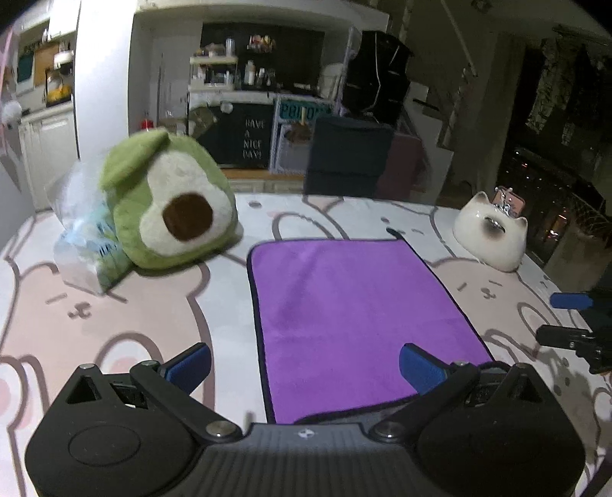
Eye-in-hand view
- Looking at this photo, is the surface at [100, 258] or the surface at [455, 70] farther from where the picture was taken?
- The surface at [455, 70] lies farther out.
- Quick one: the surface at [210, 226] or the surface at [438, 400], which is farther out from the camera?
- The surface at [210, 226].
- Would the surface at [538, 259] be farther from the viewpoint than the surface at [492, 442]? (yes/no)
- Yes
